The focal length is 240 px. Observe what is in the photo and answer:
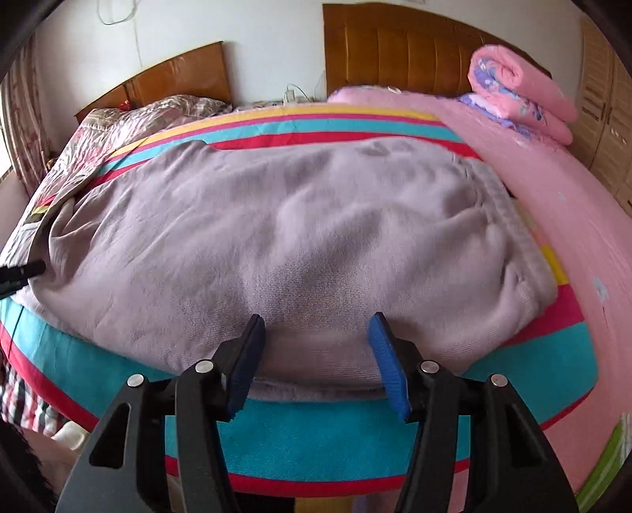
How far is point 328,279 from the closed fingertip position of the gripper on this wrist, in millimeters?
27

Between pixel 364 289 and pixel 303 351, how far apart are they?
45mm

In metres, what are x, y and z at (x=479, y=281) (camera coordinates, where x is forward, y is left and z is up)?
(0.116, -0.091, -0.012)

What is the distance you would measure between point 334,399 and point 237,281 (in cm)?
8.8

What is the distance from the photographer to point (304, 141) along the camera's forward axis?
313 millimetres

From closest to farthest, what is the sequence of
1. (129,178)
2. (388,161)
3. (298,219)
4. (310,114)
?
(298,219) < (388,161) < (129,178) < (310,114)

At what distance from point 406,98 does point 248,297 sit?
1219mm

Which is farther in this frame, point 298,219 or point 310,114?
point 310,114

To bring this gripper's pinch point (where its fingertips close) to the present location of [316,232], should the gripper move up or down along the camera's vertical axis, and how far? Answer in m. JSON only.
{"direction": "up", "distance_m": 0.054}

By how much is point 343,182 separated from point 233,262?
0.109 m

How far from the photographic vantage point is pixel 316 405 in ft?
0.373

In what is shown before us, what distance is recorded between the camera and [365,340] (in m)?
0.113

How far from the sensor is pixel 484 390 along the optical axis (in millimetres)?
60

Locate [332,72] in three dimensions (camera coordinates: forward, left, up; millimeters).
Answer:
(1088, -84, 1078)

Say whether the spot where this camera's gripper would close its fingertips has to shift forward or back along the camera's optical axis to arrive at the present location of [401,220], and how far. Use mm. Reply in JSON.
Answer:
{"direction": "forward", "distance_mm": 22}

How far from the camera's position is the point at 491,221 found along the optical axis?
147 mm

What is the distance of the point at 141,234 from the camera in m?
0.188

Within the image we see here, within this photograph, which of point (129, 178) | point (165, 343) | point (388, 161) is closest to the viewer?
point (165, 343)

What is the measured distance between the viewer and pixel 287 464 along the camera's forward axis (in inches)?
3.63

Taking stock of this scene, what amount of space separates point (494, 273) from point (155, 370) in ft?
0.718

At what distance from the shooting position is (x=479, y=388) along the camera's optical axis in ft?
0.211

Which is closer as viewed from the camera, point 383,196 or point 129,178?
point 383,196

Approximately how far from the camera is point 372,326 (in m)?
0.109

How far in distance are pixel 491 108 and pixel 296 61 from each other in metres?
1.153

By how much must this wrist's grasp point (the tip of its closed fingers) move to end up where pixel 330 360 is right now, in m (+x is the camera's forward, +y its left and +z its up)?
(-0.020, -0.005, -0.011)

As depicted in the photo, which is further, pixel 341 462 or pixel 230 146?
pixel 230 146

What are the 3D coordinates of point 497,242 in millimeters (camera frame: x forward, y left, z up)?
(130, -119, 12)
